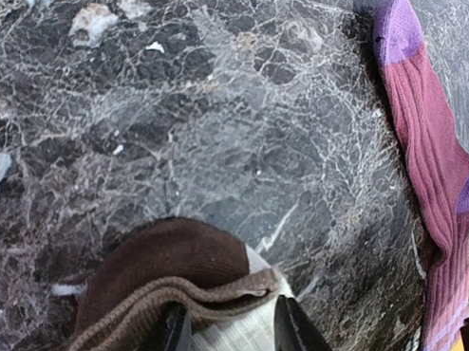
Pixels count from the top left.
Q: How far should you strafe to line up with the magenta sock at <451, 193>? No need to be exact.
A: 15 centimetres to the right, more or less.
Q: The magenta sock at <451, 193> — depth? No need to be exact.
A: That's 19 centimetres.
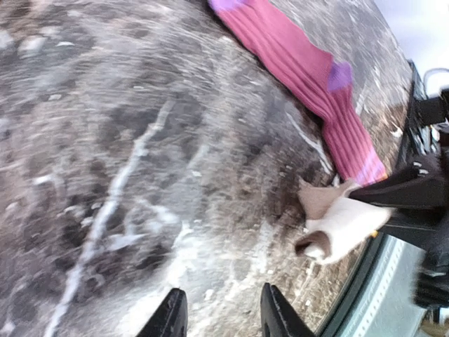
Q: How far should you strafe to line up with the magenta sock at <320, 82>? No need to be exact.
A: 9 centimetres to the right, more or less.
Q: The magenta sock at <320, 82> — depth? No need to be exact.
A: That's 21 centimetres.
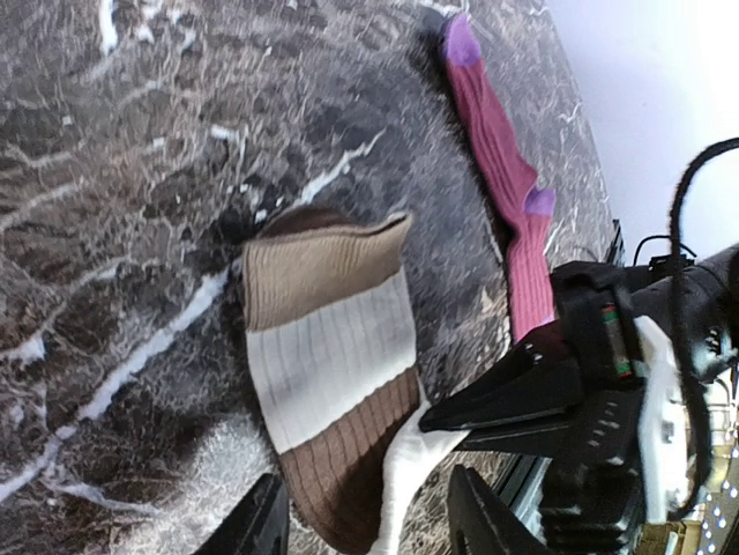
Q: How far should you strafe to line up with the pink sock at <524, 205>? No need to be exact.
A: 13 centimetres to the right, more or less.
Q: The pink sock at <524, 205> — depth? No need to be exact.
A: That's 29 centimetres.
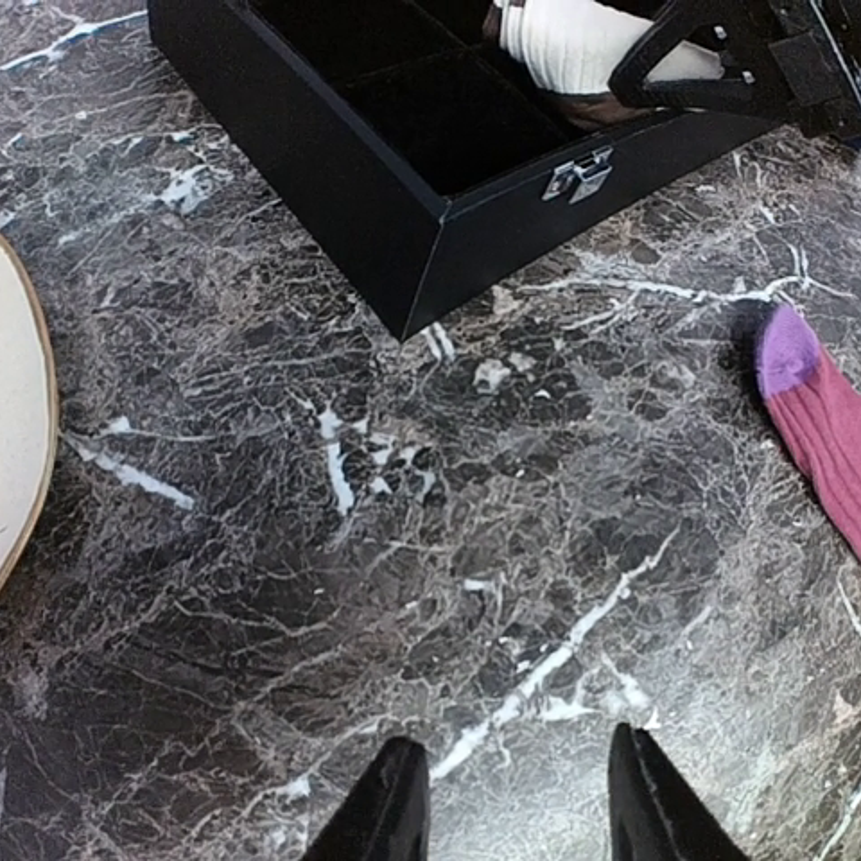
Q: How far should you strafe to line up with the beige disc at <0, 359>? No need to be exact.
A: 18 centimetres to the left, more or less.
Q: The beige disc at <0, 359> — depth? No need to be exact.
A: That's 17 centimetres.
